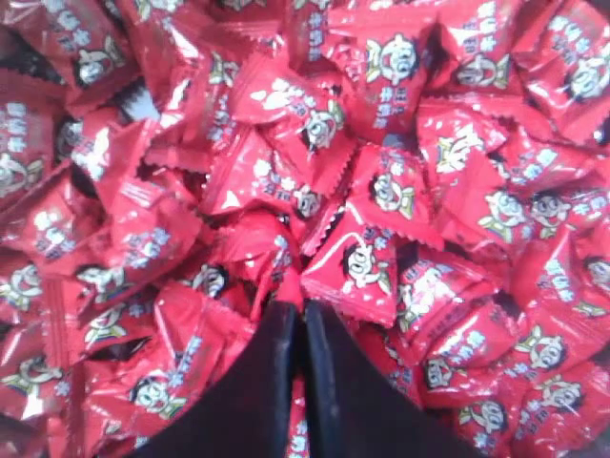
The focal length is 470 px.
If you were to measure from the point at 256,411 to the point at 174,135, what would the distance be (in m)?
0.085

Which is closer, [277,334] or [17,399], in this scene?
[277,334]

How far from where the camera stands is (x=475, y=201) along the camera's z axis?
13.4 cm

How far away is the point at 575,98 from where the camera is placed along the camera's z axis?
0.132 m

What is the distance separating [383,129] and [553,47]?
5.0cm

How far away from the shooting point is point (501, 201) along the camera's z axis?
132mm

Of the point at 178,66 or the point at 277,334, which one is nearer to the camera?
the point at 277,334

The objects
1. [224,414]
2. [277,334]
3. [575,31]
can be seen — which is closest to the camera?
[224,414]

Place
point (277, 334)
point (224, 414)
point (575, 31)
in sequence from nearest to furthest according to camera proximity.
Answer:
point (224, 414) → point (277, 334) → point (575, 31)

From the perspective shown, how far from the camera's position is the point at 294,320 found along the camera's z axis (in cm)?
10.3

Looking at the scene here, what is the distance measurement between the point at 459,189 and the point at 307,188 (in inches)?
1.74

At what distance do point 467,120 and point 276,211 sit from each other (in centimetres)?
6.2

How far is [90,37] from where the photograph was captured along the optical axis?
124mm

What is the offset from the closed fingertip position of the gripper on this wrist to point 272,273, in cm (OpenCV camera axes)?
(-0.8, -1.4, 1.2)

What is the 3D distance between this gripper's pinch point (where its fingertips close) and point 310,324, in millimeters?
20

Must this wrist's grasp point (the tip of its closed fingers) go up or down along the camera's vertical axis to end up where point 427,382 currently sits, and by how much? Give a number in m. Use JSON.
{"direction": "down", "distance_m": 0.022}

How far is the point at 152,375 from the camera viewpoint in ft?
0.414

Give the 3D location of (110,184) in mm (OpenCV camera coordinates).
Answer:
(-53, -7, 130)

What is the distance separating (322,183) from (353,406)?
7.3cm

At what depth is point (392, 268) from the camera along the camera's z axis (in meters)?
0.136

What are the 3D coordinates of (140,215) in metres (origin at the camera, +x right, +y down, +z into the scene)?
(-0.043, 0.002, 0.125)

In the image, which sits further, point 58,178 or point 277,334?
point 58,178

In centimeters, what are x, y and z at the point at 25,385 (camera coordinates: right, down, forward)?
(-7.6, 4.8, 13.0)

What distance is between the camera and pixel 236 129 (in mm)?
135

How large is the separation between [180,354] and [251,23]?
97 millimetres

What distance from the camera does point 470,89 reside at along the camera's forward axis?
0.140 metres

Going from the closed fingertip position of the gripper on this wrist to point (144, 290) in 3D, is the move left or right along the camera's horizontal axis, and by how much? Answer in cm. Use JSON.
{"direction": "left", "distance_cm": 4.5}
